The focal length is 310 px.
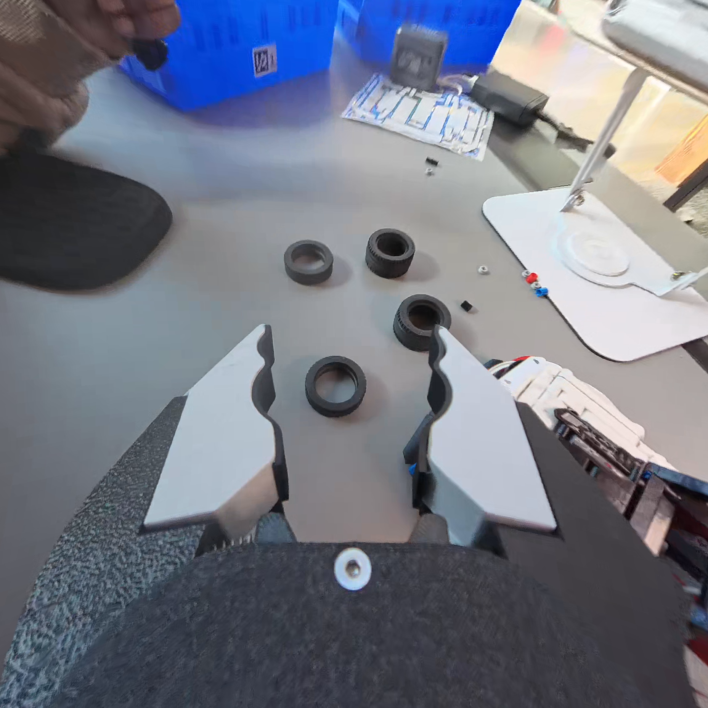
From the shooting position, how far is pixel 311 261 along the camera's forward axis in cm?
28.3

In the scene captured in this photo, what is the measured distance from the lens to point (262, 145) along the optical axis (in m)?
0.365

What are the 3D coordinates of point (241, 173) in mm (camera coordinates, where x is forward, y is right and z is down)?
(335, -124, -197)

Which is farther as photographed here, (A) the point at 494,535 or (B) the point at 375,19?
(B) the point at 375,19

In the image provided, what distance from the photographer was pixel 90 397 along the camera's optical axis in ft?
0.663

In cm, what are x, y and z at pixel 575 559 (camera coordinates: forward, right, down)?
(5.4, 3.9, 3.6)

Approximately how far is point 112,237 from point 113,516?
27.0 centimetres

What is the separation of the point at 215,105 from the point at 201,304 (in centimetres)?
32.3

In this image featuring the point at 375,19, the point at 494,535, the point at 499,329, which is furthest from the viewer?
the point at 375,19

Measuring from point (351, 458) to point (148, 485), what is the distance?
0.486 feet

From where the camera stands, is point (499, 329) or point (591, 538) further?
point (499, 329)

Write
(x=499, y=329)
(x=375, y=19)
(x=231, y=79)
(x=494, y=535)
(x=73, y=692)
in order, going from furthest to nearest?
(x=375, y=19) > (x=231, y=79) > (x=499, y=329) > (x=494, y=535) > (x=73, y=692)

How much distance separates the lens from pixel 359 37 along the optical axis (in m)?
0.481

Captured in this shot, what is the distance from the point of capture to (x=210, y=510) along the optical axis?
2.42 inches

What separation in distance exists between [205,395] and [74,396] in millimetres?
178

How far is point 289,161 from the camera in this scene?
356 millimetres

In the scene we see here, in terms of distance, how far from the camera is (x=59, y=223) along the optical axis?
0.246 metres

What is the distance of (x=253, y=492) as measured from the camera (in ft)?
0.218

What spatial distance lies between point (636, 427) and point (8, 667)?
334mm

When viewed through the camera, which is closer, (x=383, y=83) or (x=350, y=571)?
(x=350, y=571)

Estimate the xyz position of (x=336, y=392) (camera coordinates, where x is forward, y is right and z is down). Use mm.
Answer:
(224, -13, 28)

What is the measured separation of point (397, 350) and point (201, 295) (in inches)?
6.57

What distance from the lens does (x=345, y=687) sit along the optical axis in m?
0.039
